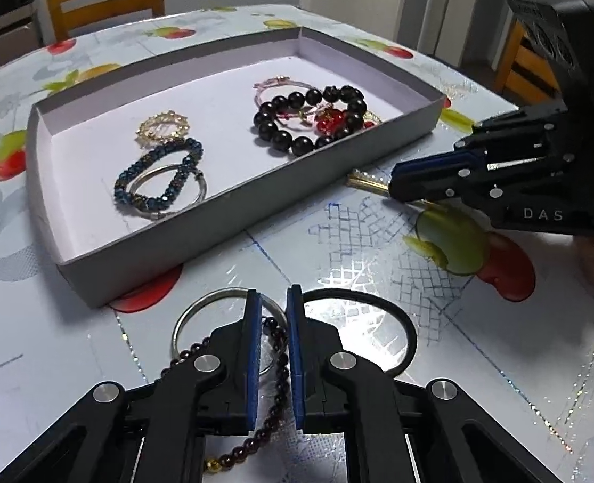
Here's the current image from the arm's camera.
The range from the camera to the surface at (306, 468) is 10 cm.
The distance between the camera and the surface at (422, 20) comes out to 205 cm.
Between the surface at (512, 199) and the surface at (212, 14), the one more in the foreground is the surface at (512, 199).
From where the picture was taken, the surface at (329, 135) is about 23 cm away.
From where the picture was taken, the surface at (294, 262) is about 16 cm away.
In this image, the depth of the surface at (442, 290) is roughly 16 cm.
